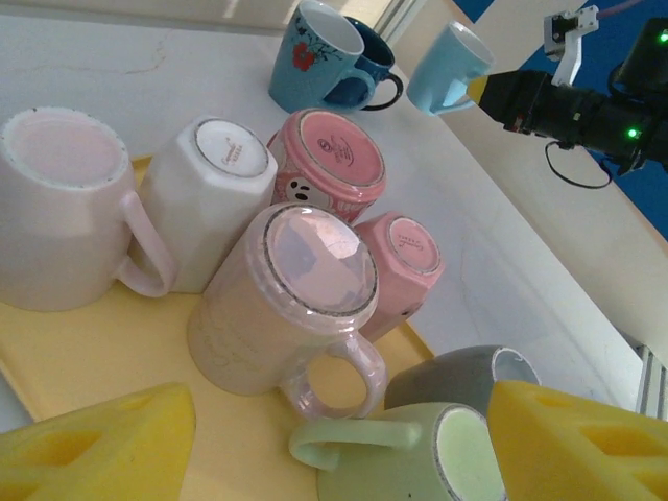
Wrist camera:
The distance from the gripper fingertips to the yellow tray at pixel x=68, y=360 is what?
21.4 cm.
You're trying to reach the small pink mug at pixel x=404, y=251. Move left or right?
Right.
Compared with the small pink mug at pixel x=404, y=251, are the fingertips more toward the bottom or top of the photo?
Bottom.
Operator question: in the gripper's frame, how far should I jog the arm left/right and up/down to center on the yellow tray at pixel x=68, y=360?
Left 15.7 cm and down 8.9 cm.
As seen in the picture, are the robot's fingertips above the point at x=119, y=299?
No.
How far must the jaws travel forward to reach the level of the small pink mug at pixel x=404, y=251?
18.4 cm.
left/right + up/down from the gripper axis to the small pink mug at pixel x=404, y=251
Right 4.5 cm and down 5.0 cm.
